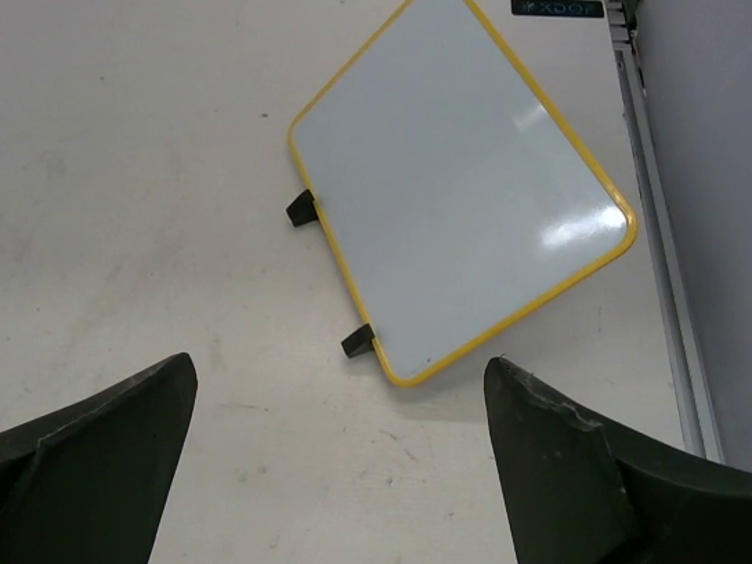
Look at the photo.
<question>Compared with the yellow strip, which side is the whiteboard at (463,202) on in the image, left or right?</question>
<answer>left</answer>
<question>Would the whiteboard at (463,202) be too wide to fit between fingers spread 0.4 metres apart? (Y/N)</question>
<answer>N</answer>
